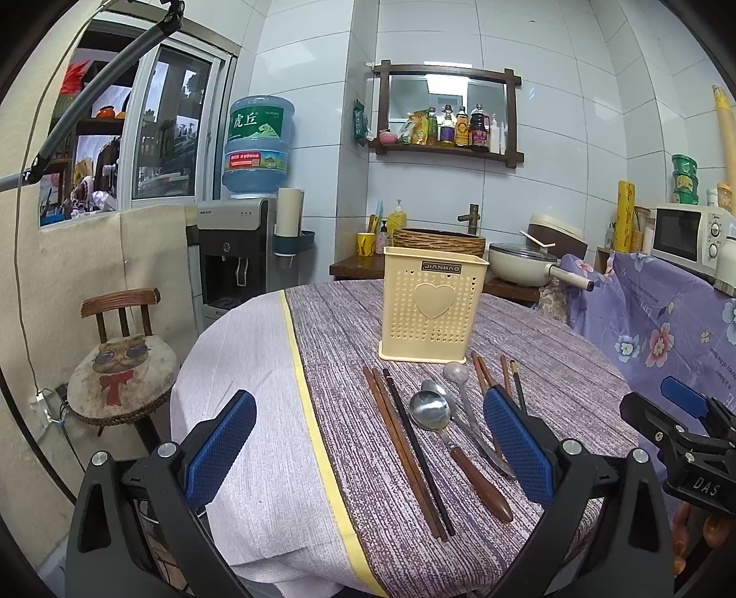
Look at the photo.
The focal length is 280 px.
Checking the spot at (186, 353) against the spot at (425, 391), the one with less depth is the spot at (425, 391).
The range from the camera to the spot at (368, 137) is 1055mm.
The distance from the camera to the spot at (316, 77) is 869mm.
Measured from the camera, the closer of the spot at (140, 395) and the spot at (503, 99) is the spot at (140, 395).
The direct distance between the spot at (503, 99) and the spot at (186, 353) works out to 1890mm.
